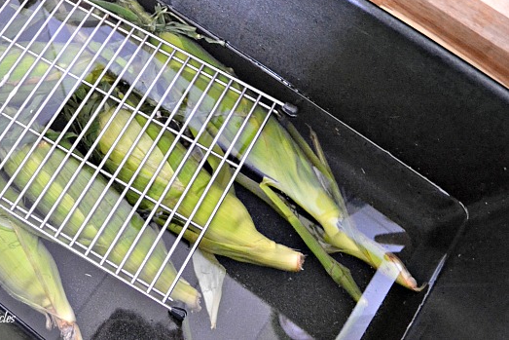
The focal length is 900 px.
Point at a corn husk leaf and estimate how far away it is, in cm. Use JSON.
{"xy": [209, 282], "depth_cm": 70.1}
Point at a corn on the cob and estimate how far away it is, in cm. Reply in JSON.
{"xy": [272, 152], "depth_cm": 73.1}
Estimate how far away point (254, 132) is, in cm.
73.6
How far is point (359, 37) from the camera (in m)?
0.690
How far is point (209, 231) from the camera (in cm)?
70.2
